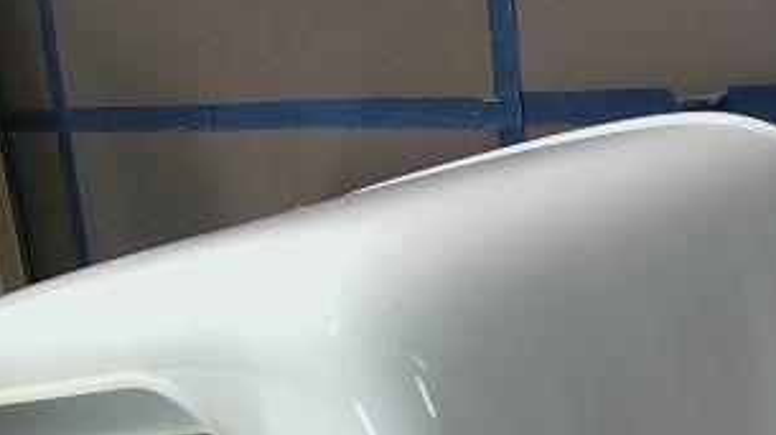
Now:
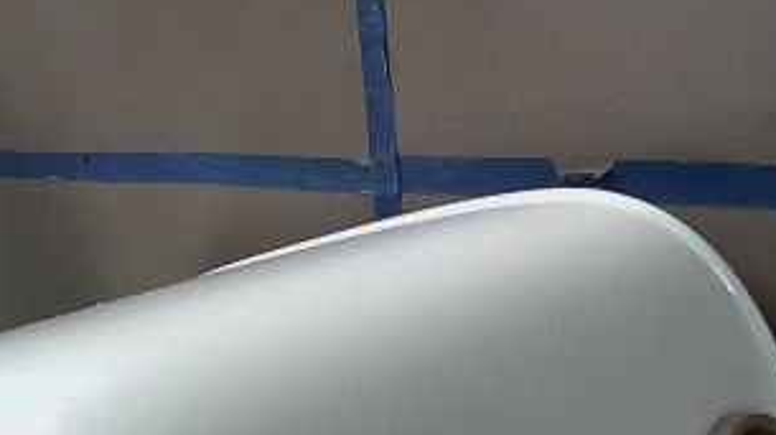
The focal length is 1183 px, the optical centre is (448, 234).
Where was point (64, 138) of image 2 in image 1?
[190, 92]
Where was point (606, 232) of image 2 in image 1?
[740, 144]
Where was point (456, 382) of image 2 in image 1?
[639, 253]
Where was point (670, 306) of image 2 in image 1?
out of view
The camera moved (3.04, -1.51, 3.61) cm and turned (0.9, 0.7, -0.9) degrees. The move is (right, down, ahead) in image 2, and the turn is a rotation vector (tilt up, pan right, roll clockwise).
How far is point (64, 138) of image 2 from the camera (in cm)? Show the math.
Same point in image 1: (190, 92)
Lens distortion: small
With the camera's turn undone = (190, 92) rotated by (-0.9, -0.7, 0.9) degrees = (177, 106)
Disparity in x = 177 - 64 = 113 px
Pixels from centre = 177 - 448 = -271 px
Depth = (focal length * move right - pixels from centre * move ahead) / disparity = (1183 * 3.04 - (-271) * 3.61) / 113 = (3596.32 - (-978.31)) / 113 = 4574.63 / 113 = 40.5 cm
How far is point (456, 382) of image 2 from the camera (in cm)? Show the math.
Same point in image 1: (639, 253)
Lens distortion: small
With the camera's turn undone = (639, 253) rotated by (-0.9, -0.7, 0.9) degrees = (624, 274)
Disparity in x = 624 - 456 = 168 px
Pixels from centre = 624 - 448 = 176 px
Depth = (focal length * move right - pixels from centre * move ahead) / disparity = (1183 * 3.04 - 176 * 3.61) / 168 = (3596.32 - 635.36) / 168 = 2960.96 / 168 = 17.6 cm
